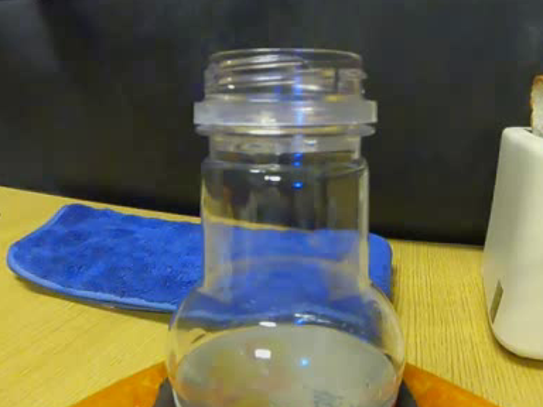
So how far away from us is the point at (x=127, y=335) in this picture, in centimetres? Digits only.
31.0
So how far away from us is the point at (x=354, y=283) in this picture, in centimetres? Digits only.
10.1
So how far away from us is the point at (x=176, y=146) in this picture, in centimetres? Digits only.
56.0
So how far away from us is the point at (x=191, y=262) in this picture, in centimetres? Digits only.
38.2
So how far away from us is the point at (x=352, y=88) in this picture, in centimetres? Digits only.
9.0
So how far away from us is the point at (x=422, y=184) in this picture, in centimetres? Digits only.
47.4
